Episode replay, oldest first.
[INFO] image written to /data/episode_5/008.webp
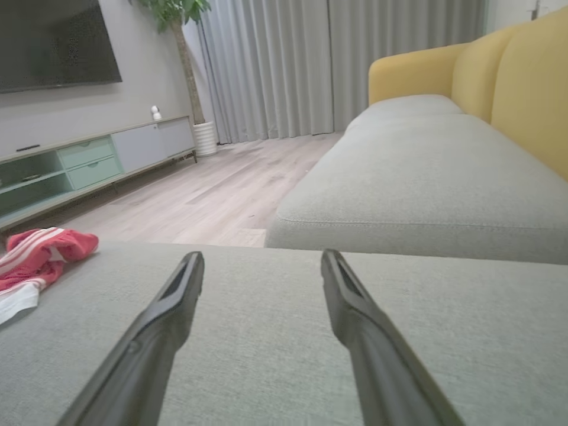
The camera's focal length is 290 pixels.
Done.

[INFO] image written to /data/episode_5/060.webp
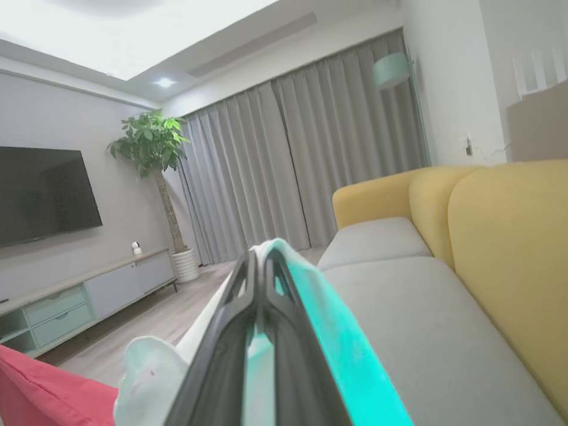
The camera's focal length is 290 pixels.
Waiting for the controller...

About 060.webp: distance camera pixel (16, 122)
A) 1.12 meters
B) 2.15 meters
B) 2.15 meters
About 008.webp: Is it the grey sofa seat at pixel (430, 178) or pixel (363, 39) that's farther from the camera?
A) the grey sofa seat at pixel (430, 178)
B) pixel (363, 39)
B) pixel (363, 39)
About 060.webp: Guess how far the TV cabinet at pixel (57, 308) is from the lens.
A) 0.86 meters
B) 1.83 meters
B) 1.83 meters
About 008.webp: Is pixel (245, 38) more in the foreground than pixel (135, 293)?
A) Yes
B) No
B) No
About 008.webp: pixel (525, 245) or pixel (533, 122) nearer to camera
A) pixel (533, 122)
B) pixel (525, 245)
B) pixel (525, 245)
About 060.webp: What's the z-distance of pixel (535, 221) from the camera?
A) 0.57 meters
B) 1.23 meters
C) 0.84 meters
A) 0.57 meters
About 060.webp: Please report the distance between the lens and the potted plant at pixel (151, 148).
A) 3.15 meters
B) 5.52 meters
A) 3.15 meters
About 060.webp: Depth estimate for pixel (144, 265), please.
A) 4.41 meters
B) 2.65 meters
B) 2.65 meters
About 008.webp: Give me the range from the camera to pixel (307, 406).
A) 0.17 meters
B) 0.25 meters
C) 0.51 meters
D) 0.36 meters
A) 0.17 meters
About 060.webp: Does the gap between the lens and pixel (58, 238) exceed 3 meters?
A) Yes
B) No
B) No
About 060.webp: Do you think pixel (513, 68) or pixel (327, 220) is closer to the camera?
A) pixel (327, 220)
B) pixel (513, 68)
B) pixel (513, 68)
